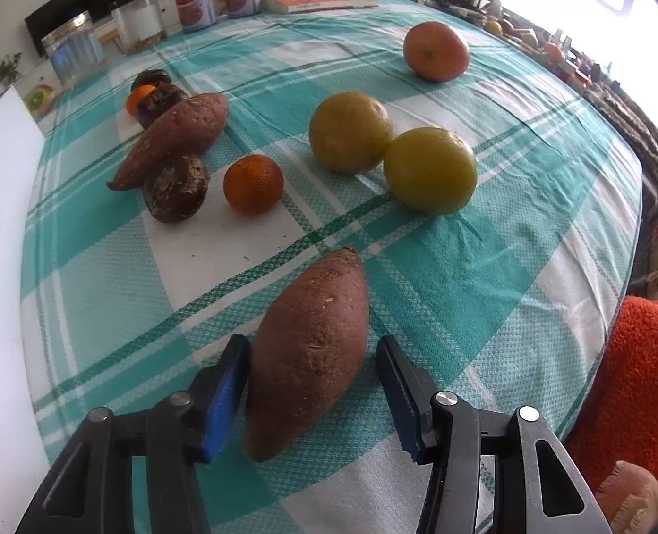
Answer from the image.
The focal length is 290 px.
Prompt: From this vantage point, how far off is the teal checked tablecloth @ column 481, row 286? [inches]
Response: ~5.5 inches

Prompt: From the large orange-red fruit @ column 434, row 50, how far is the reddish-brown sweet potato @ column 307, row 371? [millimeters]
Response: ~288 millimeters

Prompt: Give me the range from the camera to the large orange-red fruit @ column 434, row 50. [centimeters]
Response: ~20.7 centimeters

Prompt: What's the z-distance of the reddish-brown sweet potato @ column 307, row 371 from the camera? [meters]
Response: ~0.088 meters

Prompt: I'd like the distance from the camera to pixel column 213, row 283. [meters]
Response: ~0.135 meters

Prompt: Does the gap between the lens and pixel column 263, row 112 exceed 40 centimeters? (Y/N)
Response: N

